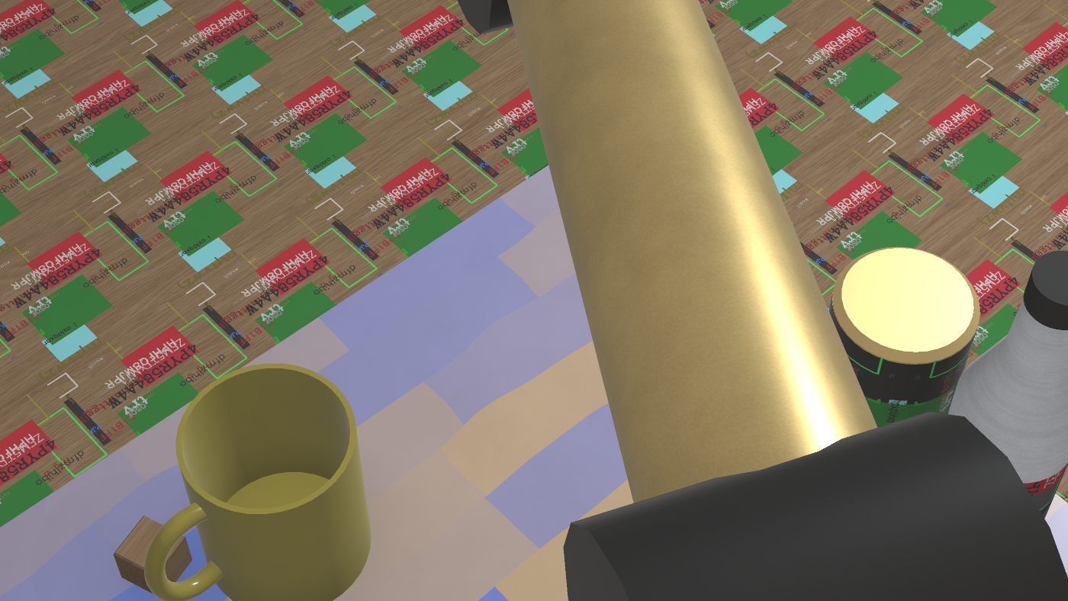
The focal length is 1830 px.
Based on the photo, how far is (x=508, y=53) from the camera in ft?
7.536

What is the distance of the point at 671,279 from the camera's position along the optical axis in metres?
0.501

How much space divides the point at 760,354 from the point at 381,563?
1.699 ft

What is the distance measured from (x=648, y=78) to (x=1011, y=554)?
22.5 cm

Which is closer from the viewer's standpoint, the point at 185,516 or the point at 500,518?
the point at 185,516

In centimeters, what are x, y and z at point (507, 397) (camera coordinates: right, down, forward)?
(-1.5, 5.4, 101.8)

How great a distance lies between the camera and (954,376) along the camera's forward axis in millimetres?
928

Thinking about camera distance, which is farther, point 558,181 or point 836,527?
point 558,181

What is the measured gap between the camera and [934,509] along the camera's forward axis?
41.0 centimetres

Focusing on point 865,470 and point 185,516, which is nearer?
point 865,470

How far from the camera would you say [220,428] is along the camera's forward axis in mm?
926

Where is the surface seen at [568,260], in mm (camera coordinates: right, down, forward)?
(20, -24, 1077)

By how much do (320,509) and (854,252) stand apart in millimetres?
1326

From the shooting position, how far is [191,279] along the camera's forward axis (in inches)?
81.80

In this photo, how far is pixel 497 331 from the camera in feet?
3.430

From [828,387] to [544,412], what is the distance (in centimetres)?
55.1

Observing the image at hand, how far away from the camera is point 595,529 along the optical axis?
1.371 feet

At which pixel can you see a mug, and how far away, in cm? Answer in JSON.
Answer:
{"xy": [265, 464], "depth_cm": 97.3}
